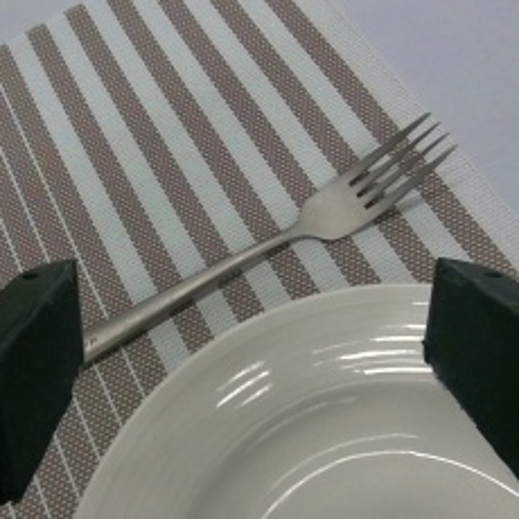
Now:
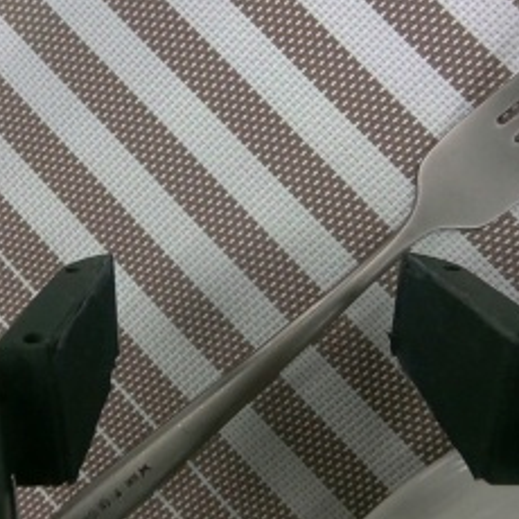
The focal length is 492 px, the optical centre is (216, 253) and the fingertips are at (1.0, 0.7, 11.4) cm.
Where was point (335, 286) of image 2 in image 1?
[241, 255]
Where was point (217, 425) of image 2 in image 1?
[147, 325]
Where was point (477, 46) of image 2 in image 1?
[343, 143]
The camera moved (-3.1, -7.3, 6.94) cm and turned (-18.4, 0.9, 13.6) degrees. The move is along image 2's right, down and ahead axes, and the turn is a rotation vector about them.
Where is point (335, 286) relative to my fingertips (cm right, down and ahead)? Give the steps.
Match in image 1: (241, 255)
Lens distortion: small
Corrected for the turn = (241, 255) rotated by (18.4, -0.9, -13.6) degrees = (215, 88)
Parallax in y = 88 - 286 = -198 px
Pixels from centre = 88 - 253 = -165 px
Depth = (focal length * move down - pixels from centre * move ahead) / parallax = (492 * (-7.3) - (-165) * 6.94) / (-198) = (-3591.6 - (-1145.1)) / (-198) = -2446.5 / (-198) = 12.4 cm
Right of the camera = (x - centre x) * depth / focal length = (335 - 216) * 12.4 / 492 = 3.0 cm
Down from the camera = (y - centre y) * depth / focal length = (286 - 253) * 12.4 / 492 = 0.8 cm
From the fingertips = (right, down, depth) - fingertips = (3.0, 0.8, 12.4) - (1.0, 0.7, 11.4) = (2.0, 0.1, 1.0) cm
Between the fingers? maybe
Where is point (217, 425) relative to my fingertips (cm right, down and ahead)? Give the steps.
Match in image 1: (147, 325)
Lens distortion: small
Corrected for the turn = (147, 325) rotated by (18.4, -0.9, -13.6) degrees = (139, 182)
Parallax in y = 182 - 425 = -243 px
Pixels from centre = 182 - 253 = -71 px
Depth = (focal length * move down - pixels from centre * move ahead) / parallax = (492 * (-7.3) - (-71) * 6.94) / (-243) = (-3591.6 - (-492.74)) / (-243) = -3098.86 / (-243) = 12.8 cm
Right of the camera = (x - centre x) * depth / focal length = (217 - 216) * 12.8 / 492 = 0.0 cm
Down from the camera = (y - centre y) * depth / focal length = (425 - 253) * 12.8 / 492 = 4.5 cm
From the fingertips = (right, down, depth) - fingertips = (0.0, 4.5, 12.8) - (1.0, 0.7, 11.4) = (-1.0, 3.8, 1.4) cm
Between the fingers? no
